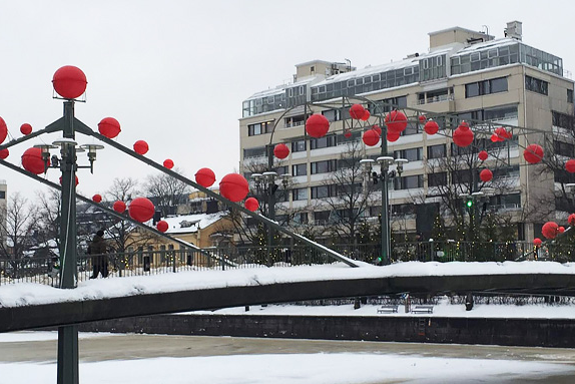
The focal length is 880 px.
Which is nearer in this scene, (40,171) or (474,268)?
(40,171)

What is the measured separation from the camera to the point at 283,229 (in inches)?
686

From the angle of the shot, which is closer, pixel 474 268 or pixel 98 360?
pixel 474 268

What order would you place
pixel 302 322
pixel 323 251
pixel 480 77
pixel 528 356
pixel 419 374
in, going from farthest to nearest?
pixel 480 77 → pixel 302 322 → pixel 528 356 → pixel 419 374 → pixel 323 251

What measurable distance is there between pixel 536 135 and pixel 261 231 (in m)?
25.3

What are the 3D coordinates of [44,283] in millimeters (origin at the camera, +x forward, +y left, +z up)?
(15815, 4394, -1653)

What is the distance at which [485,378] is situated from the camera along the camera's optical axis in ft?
86.1

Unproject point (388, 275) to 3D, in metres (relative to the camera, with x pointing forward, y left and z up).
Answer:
(19.60, -2.26, -1.87)

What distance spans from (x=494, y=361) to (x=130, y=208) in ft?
67.6

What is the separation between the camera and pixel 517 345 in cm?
3797

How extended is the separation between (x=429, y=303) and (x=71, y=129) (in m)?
32.6

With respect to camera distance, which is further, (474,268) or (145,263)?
(474,268)

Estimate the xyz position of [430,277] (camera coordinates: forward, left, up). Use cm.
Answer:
(2027, -332, -198)

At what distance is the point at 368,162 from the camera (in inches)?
815

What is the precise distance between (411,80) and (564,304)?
119 ft

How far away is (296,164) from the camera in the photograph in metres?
77.7

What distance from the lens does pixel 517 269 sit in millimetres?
22295

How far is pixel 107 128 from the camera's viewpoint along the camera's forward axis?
1601 centimetres

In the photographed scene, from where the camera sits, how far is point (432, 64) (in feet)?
237

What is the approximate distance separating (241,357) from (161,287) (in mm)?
18962

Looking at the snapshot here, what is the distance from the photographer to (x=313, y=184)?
248ft

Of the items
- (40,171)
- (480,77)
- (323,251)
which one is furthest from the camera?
(480,77)

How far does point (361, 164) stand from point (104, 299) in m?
8.16
